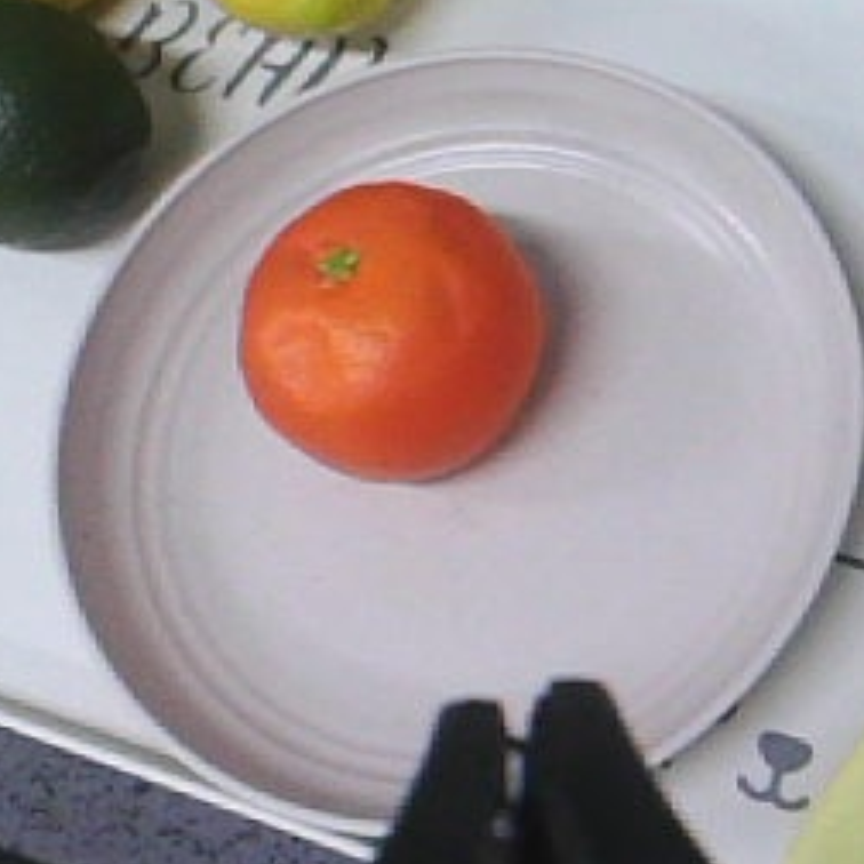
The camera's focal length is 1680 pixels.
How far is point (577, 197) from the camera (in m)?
0.439
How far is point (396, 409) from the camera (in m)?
0.370
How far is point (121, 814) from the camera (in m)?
0.400
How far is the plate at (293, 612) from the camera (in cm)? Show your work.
Physical size ≈ 19.5 cm
Opposite edges: (62, 525), (859, 332)
Apparent size = √((859 − 62)² + (525 − 332)²) = 820 px
Distance from the camera = focal length × physical size / apparent size = 1680 × 19.5 / 820 = 40.0 cm
